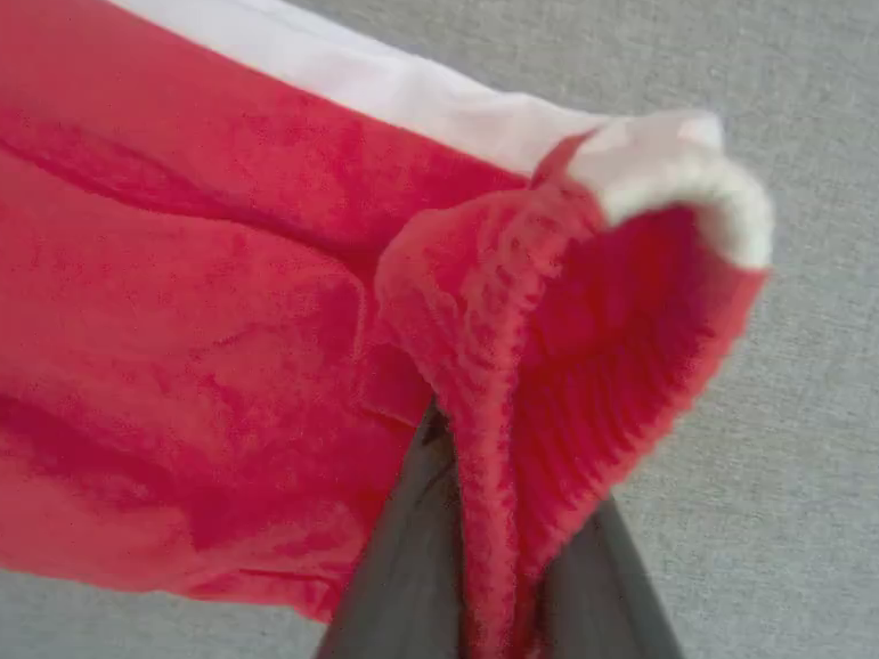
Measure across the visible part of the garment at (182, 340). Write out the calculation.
Real size ≈ 16.1 cm
Edges: (112, 586), (279, 5)
Apparent size = √((279 − 112)² + (586 − 5)²) = 605 px
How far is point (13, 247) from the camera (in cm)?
13.1
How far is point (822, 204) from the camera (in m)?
0.154
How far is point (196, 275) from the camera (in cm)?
13.6
